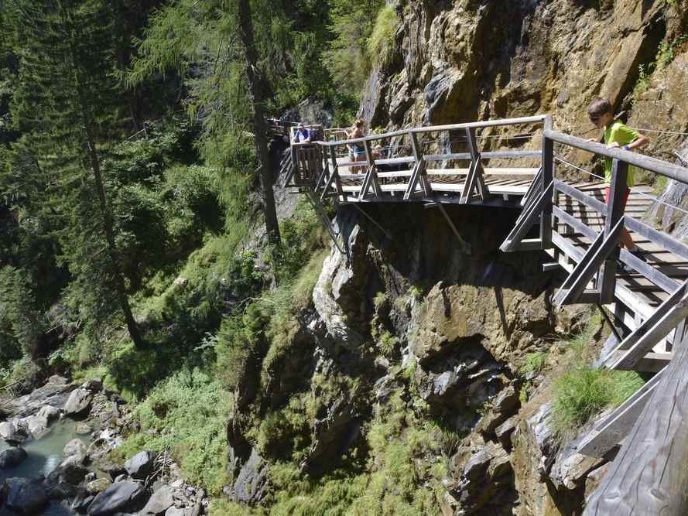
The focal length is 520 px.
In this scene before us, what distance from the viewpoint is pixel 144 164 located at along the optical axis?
1130 inches

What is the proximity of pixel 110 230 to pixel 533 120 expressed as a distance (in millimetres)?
19678

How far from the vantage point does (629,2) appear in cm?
800

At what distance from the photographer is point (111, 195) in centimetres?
2343

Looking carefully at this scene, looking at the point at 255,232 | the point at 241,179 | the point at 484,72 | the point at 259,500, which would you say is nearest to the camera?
the point at 484,72

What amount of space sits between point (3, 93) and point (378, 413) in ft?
142

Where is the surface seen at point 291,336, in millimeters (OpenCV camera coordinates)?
(-1372, 2056, 13493)

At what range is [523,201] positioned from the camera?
6.67 meters

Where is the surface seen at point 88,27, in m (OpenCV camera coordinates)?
(-10.36, -9.36, 20.92)

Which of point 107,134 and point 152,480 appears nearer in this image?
point 152,480

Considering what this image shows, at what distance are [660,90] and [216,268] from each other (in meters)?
17.5

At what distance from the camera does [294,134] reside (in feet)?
57.3

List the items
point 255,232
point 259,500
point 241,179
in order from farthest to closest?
point 255,232 → point 241,179 → point 259,500

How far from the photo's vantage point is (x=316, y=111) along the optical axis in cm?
2308

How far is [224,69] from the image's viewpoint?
14549 millimetres

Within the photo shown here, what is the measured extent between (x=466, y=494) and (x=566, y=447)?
133 inches

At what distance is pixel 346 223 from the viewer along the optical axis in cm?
1295

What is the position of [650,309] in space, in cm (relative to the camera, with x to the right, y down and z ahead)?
(233, 39, 397)

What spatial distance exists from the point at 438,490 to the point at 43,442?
16.8 metres

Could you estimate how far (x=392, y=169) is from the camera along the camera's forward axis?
13.9m

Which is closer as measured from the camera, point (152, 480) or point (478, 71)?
point (478, 71)

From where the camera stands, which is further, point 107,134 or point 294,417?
point 107,134

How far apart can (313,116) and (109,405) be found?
48.8 ft
